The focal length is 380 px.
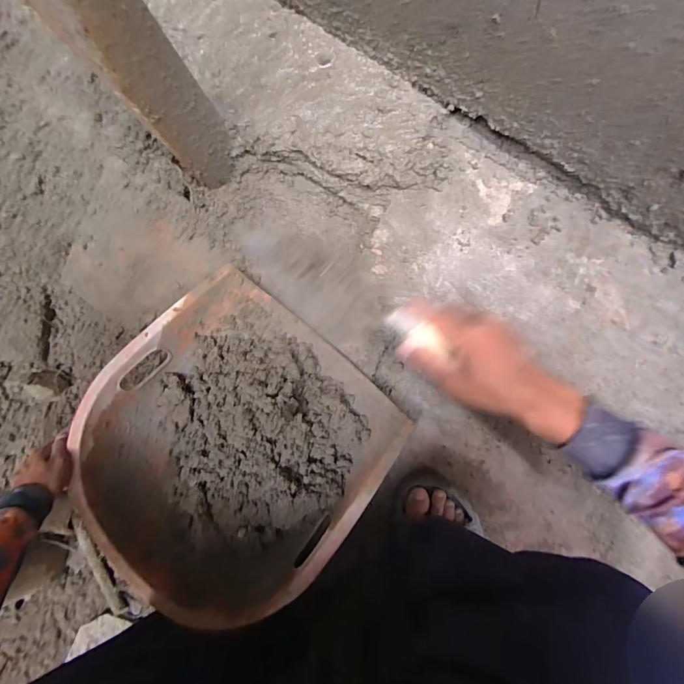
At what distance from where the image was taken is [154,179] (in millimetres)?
628

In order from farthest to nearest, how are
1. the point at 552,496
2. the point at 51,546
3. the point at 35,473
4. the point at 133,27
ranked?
the point at 51,546
the point at 552,496
the point at 35,473
the point at 133,27

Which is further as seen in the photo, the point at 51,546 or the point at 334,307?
the point at 51,546

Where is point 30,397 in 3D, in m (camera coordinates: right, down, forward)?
(-0.604, 0.108, 0.736)

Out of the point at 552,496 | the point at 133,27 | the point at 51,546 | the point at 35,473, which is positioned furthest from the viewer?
the point at 51,546

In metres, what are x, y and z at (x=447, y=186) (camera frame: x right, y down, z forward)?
(0.152, -0.224, 0.548)

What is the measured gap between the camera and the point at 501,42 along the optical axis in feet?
1.320

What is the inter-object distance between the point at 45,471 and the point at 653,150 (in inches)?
31.59

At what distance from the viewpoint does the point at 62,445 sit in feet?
1.727

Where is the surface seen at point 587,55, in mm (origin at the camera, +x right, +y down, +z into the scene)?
(234, -273, 362)

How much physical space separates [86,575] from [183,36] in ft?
3.072

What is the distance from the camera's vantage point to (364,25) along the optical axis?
1.642 feet

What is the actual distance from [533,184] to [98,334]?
0.776 m

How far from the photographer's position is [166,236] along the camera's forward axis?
0.635 metres

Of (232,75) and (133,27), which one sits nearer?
(133,27)

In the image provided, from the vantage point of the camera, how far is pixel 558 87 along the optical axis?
1.335ft

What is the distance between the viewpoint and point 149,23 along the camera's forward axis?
0.384m

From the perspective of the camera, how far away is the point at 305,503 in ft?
1.659

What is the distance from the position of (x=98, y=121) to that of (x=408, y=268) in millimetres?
587

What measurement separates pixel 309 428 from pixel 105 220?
49.8 centimetres

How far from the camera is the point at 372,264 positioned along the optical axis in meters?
0.575

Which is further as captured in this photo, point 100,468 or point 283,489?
point 100,468

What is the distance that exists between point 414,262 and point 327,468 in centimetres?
32.7
